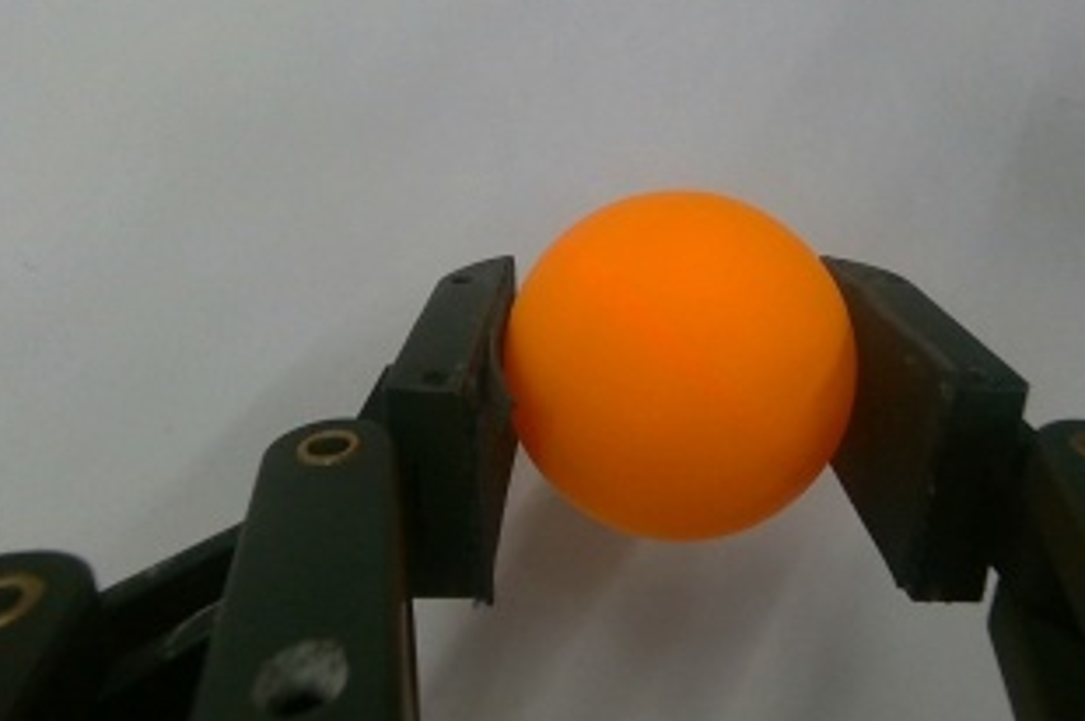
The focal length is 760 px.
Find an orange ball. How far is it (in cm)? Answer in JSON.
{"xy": [677, 330], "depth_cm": 8.0}
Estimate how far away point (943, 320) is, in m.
0.086
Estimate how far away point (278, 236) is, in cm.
14.0
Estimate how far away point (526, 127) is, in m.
0.160
